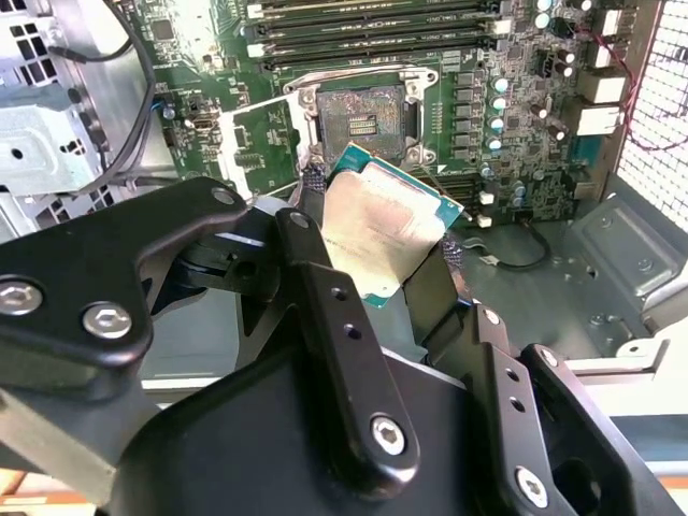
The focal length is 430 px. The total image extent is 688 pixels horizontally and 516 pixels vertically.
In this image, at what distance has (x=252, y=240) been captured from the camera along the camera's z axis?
103 mm

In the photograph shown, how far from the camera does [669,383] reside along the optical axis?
0.223 meters

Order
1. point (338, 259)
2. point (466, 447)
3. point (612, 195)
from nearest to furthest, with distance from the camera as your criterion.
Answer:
1. point (466, 447)
2. point (338, 259)
3. point (612, 195)

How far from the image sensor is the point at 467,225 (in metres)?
0.342

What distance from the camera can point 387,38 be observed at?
26.5 centimetres

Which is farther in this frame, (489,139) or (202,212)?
(489,139)

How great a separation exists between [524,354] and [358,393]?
0.222ft

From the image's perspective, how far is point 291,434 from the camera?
6.2 centimetres

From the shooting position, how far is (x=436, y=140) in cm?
30.4

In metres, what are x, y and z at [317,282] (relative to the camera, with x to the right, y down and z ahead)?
(-0.005, 0.005, 0.086)

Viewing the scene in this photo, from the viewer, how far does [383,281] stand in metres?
0.156

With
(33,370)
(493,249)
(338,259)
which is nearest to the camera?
(33,370)

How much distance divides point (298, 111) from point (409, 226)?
6.86 inches

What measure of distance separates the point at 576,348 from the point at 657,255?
0.213 ft

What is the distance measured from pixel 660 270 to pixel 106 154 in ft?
1.228

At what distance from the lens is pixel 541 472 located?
7.1 cm

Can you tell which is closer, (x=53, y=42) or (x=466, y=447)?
(x=466, y=447)

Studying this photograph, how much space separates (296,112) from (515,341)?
0.200 meters

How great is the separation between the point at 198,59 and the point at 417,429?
0.278 m

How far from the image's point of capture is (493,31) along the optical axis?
24.8cm

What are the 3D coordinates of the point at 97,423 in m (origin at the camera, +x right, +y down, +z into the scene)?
(-0.034, 0.023, 0.058)

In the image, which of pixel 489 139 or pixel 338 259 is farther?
pixel 489 139

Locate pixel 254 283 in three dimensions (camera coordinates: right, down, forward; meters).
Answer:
(-0.022, 0.007, 0.107)
